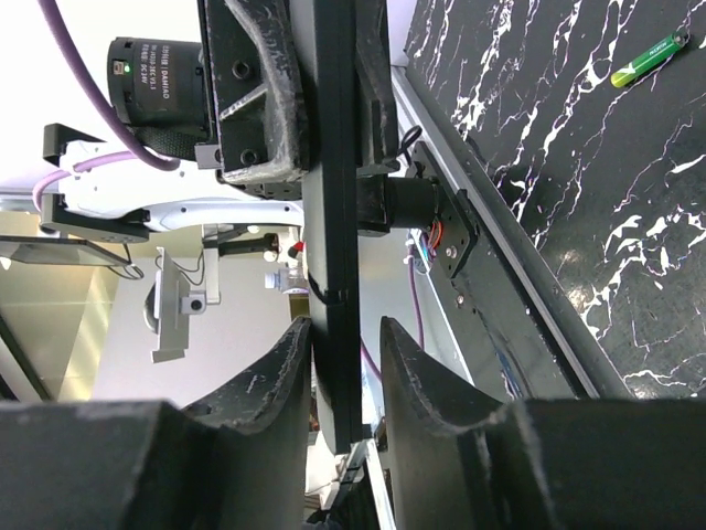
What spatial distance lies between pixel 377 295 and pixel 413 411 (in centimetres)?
70.1

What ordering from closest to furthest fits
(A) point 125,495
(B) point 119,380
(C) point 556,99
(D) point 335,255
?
(A) point 125,495 → (D) point 335,255 → (C) point 556,99 → (B) point 119,380

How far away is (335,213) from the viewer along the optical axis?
0.106 m

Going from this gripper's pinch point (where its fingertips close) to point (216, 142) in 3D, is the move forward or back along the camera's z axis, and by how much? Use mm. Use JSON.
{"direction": "forward", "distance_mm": 22}

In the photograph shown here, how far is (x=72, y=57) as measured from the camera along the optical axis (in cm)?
17.8

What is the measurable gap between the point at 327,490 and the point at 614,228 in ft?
3.080

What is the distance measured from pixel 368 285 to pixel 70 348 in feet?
11.159

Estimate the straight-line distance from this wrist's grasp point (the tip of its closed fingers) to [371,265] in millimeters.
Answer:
665

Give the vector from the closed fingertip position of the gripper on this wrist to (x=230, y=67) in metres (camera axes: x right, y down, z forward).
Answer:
(-0.043, -0.090, 0.002)

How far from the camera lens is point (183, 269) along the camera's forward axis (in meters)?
0.951

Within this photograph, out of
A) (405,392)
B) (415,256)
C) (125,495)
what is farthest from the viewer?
(415,256)

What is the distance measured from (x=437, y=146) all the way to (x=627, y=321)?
334mm

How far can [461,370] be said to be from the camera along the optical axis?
0.491 metres

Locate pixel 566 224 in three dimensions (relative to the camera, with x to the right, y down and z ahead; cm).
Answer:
(16.5, -3.5, 33.9)

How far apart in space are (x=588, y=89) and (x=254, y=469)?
354 mm

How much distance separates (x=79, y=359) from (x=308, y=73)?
3.862 metres

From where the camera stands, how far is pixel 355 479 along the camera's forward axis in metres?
0.967

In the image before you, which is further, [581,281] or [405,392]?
[581,281]

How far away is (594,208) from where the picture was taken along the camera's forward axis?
1.024 ft

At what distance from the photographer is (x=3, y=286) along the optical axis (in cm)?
294.1

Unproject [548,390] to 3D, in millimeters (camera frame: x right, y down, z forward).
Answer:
(159, 100, 356)

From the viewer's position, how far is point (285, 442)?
0.077 meters

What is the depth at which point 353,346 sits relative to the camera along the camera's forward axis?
120mm

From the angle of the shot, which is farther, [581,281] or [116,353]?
[116,353]

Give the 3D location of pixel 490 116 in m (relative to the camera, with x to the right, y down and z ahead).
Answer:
(0.135, -0.156, 0.437)

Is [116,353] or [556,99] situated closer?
[556,99]

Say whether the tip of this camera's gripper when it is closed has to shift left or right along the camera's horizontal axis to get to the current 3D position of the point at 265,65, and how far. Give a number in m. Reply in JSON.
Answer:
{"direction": "left", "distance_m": 0.020}
